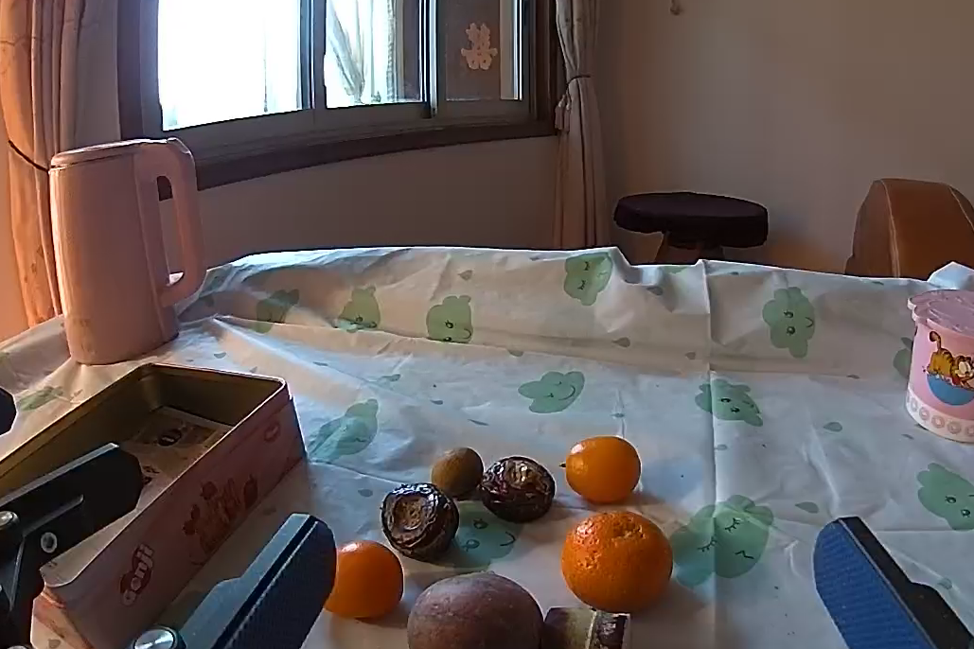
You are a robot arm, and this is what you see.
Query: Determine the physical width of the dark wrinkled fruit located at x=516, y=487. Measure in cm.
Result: 3.7 cm.
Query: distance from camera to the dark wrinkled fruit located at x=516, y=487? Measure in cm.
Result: 28.2 cm.
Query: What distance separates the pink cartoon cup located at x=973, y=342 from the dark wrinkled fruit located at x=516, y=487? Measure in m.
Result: 0.297 m.
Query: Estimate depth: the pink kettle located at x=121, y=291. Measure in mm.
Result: 445 mm.
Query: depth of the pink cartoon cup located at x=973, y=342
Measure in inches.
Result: 12.2 in.
